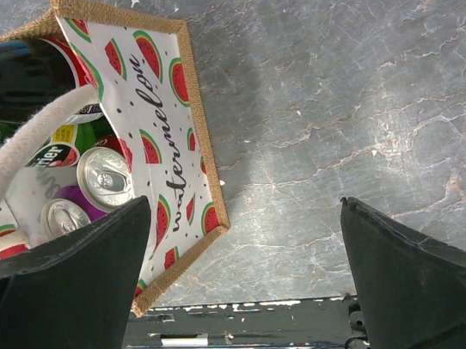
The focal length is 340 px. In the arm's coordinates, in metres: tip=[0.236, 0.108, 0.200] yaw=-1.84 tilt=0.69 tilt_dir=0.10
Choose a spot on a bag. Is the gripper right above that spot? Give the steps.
Bag: pixel (137, 54)
Going straight down, the gripper lands at: (301, 141)
Error right in the picture ≈ -0.122 m
Error up in the picture ≈ 0.076 m
Picture right, in the arm's axes = (cos(yaw), sin(yaw)) = (cos(-1.84), sin(-1.84)) = (-0.266, -0.964)
Picture up, in the arm's axes = (-sin(yaw), cos(yaw)) = (0.964, -0.266)
Move = error right * picture right + error up * picture up = -0.122 * (-0.266, -0.964) + 0.076 * (0.964, -0.266) = (0.106, 0.097) m
Target = tip + move = (0.236, 0.108) + (0.106, 0.097) = (0.342, 0.205) m
Length of the move = sqrt(0.106^2 + 0.097^2) = 0.144 m
Lined up (within 0.02 m)? 0.144 >= 0.02, so no
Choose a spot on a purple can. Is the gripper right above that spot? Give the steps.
Purple can: pixel (71, 192)
Going straight down, the gripper lands at: (301, 141)
Error right in the picture ≈ -0.177 m
Error up in the picture ≈ -0.034 m
Picture right, in the arm's axes = (cos(yaw), sin(yaw)) = (cos(-1.84), sin(-1.84)) = (-0.266, -0.964)
Picture up, in the arm's axes = (-sin(yaw), cos(yaw)) = (0.964, -0.266)
Move = error right * picture right + error up * picture up = -0.177 * (-0.266, -0.964) + (-0.034) * (0.964, -0.266) = (0.014, 0.180) m
Target = tip + move = (0.236, 0.108) + (0.014, 0.180) = (0.250, 0.288) m
Length of the move = sqrt(0.014^2 + 0.180^2) = 0.181 m
Lined up (within 0.02 m)? 0.181 >= 0.02, so no
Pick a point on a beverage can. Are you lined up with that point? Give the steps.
Beverage can: pixel (104, 178)
Going straight down, the gripper lands at: (301, 141)
Error right in the picture ≈ -0.134 m
Error up in the picture ≈ -0.016 m
Picture right, in the arm's axes = (cos(yaw), sin(yaw)) = (cos(-1.84), sin(-1.84)) = (-0.266, -0.964)
Picture up, in the arm's axes = (-sin(yaw), cos(yaw)) = (0.964, -0.266)
Move = error right * picture right + error up * picture up = -0.134 * (-0.266, -0.964) + (-0.016) * (0.964, -0.266) = (0.020, 0.133) m
Target = tip + move = (0.236, 0.108) + (0.020, 0.133) = (0.256, 0.241) m
Length of the move = sqrt(0.020^2 + 0.133^2) = 0.134 m
Lined up (within 0.02 m)? 0.134 >= 0.02, so no
